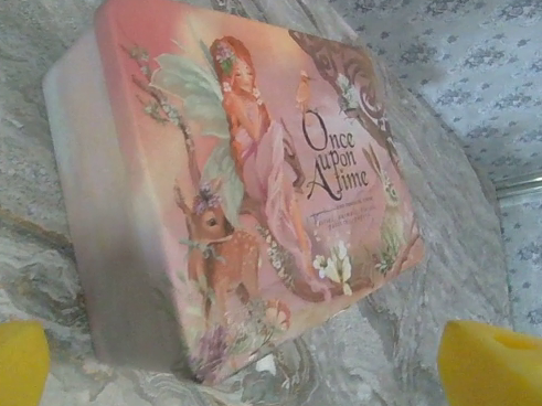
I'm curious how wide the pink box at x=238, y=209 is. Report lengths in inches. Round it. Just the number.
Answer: 7
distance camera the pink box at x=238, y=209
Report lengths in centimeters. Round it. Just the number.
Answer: 21
